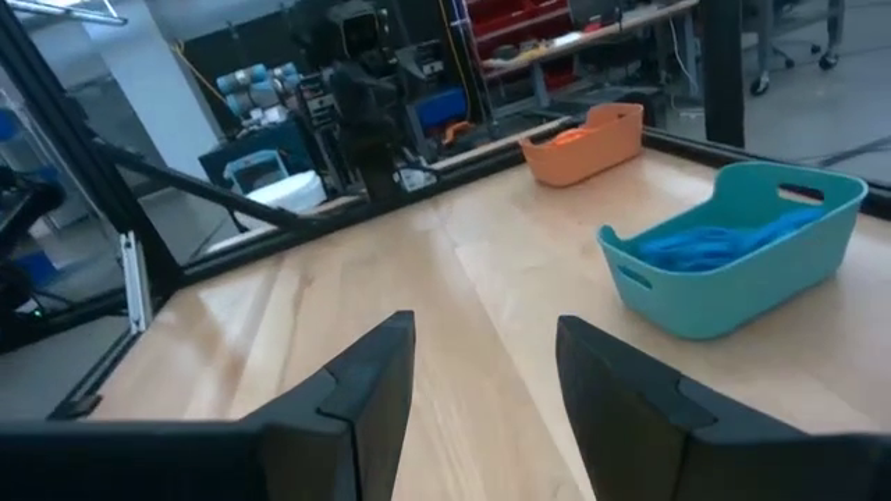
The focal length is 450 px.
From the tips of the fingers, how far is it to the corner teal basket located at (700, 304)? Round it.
0.21 meters
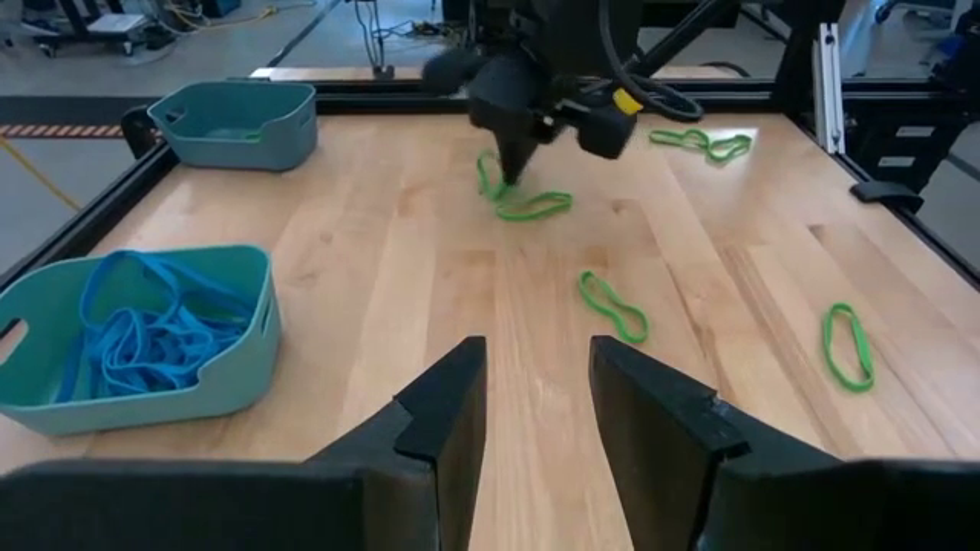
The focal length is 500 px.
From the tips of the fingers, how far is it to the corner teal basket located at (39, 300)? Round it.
0.35 meters
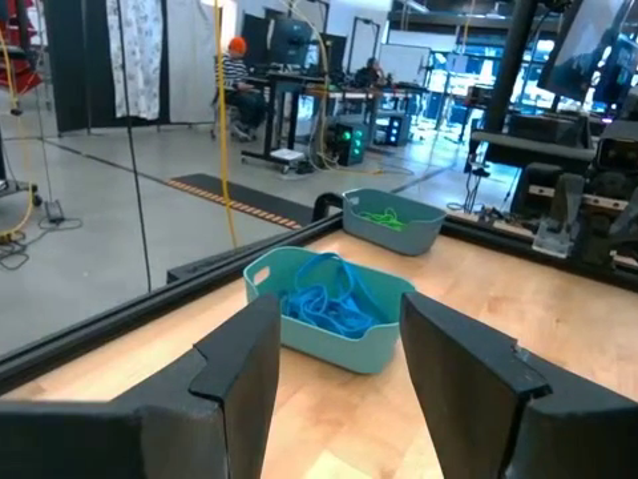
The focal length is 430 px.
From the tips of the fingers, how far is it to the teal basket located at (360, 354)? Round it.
0.27 meters
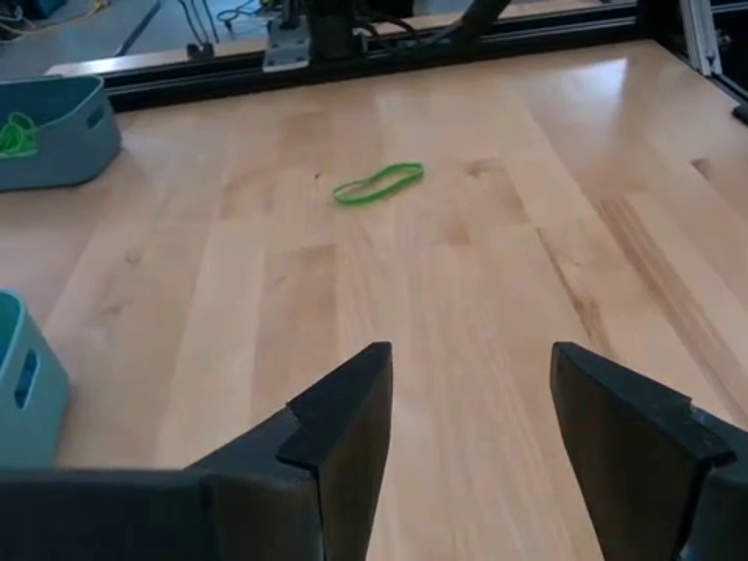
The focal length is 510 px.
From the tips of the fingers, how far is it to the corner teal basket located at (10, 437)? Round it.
0.23 meters
